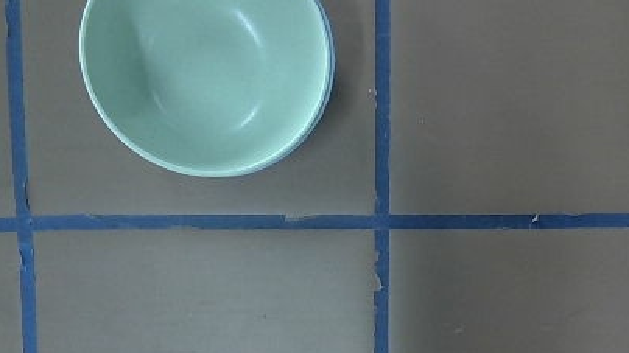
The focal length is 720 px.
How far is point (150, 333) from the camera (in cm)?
49.5
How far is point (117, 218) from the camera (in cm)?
48.8
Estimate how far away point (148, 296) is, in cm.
49.3
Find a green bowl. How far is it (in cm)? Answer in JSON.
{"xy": [203, 53], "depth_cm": 46.2}
